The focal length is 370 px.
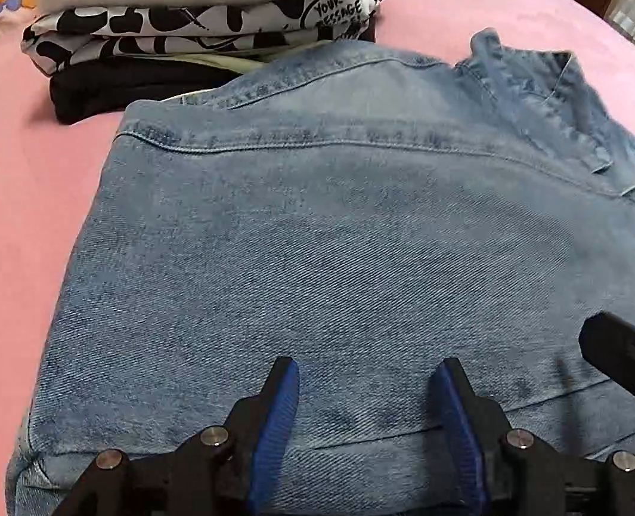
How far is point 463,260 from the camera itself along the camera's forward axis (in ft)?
0.468

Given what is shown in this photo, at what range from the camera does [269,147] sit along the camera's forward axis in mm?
185

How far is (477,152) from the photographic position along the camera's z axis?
0.175 meters

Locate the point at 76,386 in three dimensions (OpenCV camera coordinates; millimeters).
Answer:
(-91, 45, 108)

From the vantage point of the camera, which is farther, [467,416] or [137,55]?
[137,55]

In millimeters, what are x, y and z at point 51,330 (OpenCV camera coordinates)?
(-110, 27, 119)

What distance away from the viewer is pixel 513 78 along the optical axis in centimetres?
26.3

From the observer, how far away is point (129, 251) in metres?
0.147

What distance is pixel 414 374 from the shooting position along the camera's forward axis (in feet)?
0.387

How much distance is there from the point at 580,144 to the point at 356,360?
0.252 metres

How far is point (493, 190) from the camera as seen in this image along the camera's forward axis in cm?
16.2

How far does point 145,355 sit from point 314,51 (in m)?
0.213

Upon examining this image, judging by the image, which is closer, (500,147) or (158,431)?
(158,431)

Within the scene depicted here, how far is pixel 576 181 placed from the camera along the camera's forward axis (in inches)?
7.30

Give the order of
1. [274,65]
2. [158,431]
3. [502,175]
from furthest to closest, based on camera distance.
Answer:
[274,65] > [502,175] > [158,431]

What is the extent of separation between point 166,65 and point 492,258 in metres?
0.253

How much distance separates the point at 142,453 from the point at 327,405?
0.220 ft

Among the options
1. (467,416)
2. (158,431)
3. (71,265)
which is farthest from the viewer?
(71,265)

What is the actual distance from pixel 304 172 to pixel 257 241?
0.147 feet

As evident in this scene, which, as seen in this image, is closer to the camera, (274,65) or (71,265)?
(71,265)

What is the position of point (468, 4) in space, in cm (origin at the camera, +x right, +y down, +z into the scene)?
(23.2, -42.8, 46.3)

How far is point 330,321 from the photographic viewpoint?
0.434ft

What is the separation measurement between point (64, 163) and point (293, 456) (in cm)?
23.3
